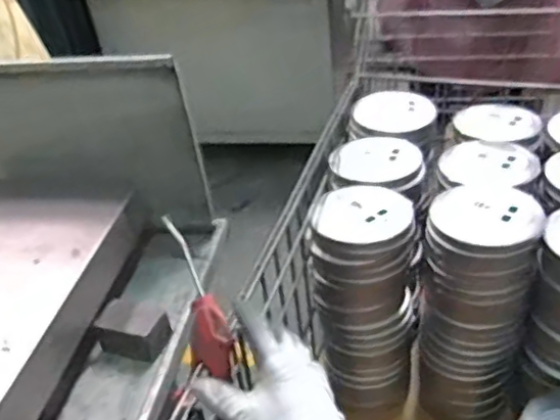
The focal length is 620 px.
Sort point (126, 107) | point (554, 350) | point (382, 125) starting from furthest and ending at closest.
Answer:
1. point (382, 125)
2. point (126, 107)
3. point (554, 350)

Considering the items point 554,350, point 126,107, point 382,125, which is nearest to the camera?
point 554,350

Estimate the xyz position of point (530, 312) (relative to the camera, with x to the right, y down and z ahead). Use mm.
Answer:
(325, 132, 767)

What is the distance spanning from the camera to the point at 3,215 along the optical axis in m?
0.894

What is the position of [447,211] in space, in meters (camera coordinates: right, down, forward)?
(0.207, 0.003, 0.757)

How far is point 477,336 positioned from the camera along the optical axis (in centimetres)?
79.5

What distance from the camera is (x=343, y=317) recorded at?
875 mm

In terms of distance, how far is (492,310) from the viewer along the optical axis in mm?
776

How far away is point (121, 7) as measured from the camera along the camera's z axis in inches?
89.39

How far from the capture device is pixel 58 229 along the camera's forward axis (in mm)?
843

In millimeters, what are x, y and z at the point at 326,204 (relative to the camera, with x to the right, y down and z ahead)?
(64, -4, 829)

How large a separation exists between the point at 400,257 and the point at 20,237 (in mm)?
493

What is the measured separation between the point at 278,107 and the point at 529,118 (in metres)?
1.530

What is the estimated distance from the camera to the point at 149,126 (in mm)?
924

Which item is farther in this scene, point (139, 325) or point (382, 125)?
point (382, 125)

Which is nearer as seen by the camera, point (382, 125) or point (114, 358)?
point (114, 358)

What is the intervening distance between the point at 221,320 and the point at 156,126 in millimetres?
453

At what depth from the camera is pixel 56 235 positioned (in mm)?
833

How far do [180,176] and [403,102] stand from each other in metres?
0.379

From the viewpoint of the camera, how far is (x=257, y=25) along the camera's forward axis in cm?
227.5

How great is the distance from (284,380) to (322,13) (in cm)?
186.7

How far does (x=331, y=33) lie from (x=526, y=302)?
1.612 meters
